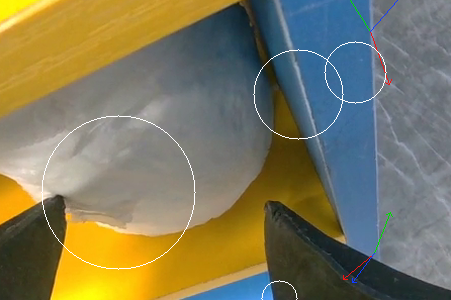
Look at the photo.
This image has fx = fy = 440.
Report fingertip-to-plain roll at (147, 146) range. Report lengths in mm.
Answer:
39 mm
